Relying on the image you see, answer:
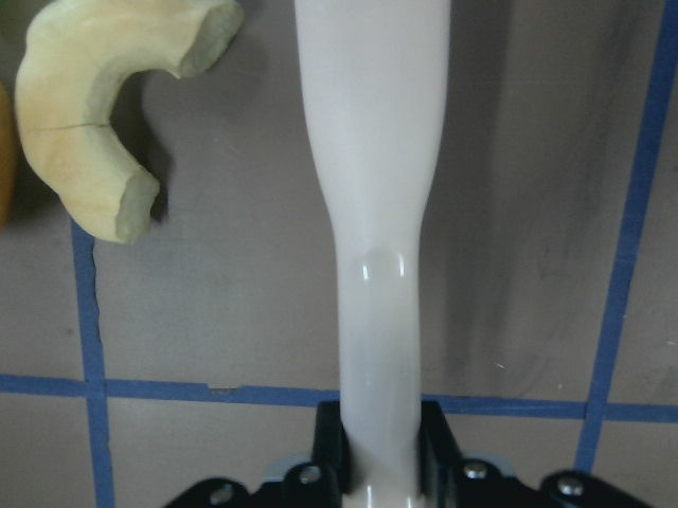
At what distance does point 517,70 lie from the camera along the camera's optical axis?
199 mm

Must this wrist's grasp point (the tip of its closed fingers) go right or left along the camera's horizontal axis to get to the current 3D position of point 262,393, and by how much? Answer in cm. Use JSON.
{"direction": "left", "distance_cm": 5.0}

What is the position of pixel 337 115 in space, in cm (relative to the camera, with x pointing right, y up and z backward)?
(-0.1, 3.5, -12.3)

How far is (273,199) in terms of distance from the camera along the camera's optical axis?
0.214 meters

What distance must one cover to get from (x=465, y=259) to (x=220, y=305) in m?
0.113

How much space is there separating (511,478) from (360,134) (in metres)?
0.088

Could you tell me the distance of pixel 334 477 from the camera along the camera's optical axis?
0.114 m

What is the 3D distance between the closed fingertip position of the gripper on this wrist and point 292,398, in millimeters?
87

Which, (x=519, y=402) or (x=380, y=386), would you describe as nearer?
(x=380, y=386)

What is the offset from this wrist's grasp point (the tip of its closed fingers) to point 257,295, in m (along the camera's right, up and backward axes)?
(-0.050, 0.039, -0.065)

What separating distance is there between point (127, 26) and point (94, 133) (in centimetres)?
4.1

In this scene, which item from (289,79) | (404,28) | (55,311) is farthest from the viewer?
(55,311)

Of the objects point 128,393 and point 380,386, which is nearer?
point 380,386

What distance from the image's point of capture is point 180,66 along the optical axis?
180mm

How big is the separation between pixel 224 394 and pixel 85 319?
74 millimetres

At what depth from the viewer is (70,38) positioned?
173 mm

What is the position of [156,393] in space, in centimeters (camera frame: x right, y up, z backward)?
(-9.0, -6.7, -23.9)

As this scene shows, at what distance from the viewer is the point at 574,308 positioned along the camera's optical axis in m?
0.227

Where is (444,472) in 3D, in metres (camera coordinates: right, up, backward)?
(0.026, -0.053, -0.121)

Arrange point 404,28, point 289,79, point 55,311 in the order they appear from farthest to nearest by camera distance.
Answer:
1. point 55,311
2. point 289,79
3. point 404,28

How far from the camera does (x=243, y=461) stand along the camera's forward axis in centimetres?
25.0

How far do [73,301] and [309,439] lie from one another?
0.429ft

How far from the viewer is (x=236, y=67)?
20.0cm

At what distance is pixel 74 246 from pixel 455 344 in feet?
0.589

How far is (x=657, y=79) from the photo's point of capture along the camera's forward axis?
0.200 m

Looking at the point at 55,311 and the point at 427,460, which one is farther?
the point at 55,311

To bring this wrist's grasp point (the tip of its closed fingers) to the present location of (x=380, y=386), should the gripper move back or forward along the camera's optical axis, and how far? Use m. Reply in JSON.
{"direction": "back", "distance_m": 0.028}
